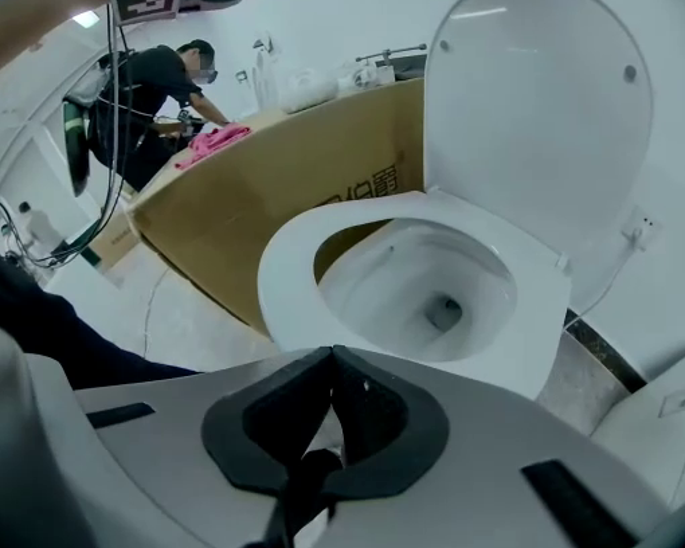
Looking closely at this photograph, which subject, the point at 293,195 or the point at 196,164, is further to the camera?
the point at 293,195

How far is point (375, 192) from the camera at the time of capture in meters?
0.498

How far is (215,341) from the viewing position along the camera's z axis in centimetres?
82.8

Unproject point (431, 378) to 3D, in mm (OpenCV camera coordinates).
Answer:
(37, 44, 78)

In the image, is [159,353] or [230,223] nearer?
[230,223]

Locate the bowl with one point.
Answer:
(431, 290)

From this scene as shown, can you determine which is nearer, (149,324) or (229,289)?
(229,289)

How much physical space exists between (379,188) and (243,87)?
7.972ft

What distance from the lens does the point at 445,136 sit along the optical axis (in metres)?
0.302

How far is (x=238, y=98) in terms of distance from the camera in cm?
174.0

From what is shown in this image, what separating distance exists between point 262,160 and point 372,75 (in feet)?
1.264

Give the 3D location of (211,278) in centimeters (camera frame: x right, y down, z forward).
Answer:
(-30.2, 1.7, 41.9)

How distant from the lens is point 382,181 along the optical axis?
1.600 ft

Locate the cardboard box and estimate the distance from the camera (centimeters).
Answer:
[269,196], 36.9 centimeters

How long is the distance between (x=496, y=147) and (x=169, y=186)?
0.540 meters

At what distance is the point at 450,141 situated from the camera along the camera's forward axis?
0.301 metres

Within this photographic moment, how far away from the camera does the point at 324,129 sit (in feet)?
1.100

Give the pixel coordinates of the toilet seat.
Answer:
[290,265]

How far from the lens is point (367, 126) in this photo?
1.224 feet

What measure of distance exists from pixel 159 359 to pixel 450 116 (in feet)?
4.688
